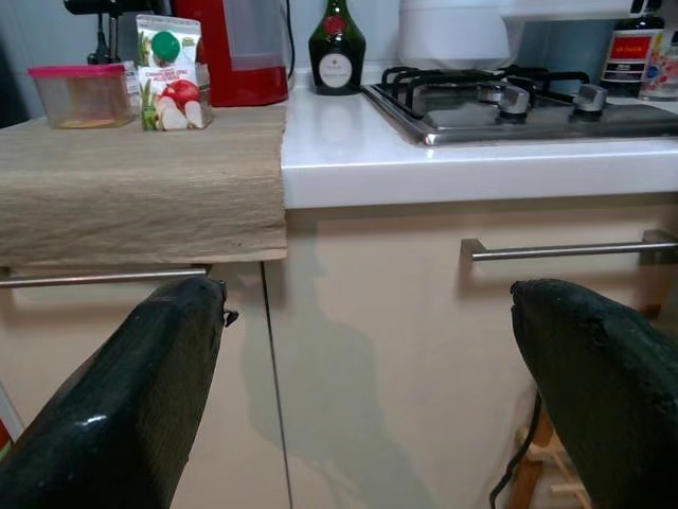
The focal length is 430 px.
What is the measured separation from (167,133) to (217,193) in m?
0.171

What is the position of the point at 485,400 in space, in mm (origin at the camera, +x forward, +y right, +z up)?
(470, 163, -167)

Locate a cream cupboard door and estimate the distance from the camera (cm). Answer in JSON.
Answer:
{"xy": [424, 350], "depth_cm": 43.5}

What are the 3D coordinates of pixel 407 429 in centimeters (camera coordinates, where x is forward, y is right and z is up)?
(48.5, 8.0, -20.5)

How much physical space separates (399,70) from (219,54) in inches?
10.68

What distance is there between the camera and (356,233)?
0.371 m

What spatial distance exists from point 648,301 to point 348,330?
297 mm

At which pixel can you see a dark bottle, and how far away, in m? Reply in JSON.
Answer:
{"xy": [336, 48], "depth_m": 0.691}

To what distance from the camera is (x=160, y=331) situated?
2.73 inches

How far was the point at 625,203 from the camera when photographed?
370 millimetres

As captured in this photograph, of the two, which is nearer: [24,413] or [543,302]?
[543,302]

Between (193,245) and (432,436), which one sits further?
(432,436)

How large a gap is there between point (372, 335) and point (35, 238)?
0.298 m

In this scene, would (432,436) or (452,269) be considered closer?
(452,269)

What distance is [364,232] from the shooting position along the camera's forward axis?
37.1cm

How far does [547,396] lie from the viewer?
0.289 ft

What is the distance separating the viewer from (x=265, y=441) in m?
0.484

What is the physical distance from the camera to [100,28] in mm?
624

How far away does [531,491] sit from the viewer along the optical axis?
513mm
